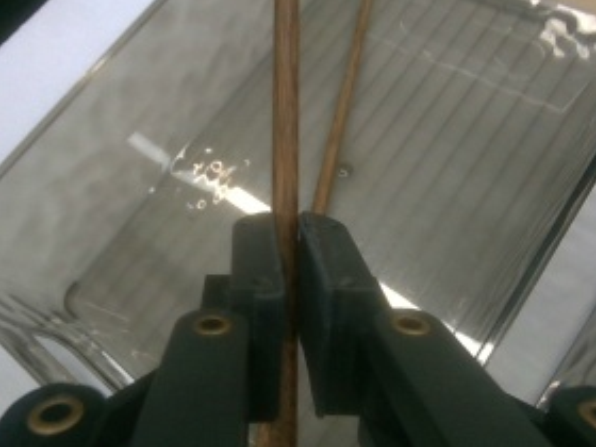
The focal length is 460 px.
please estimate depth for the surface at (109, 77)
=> About 16.7 centimetres.
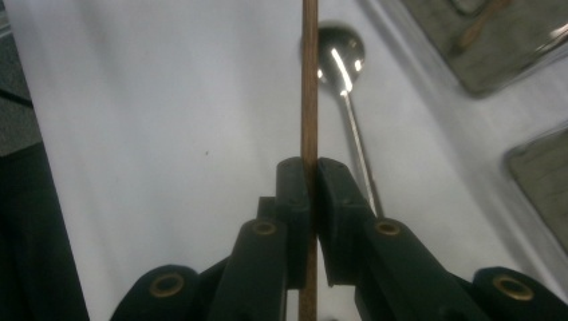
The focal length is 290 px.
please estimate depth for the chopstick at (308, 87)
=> About 8.9 centimetres.
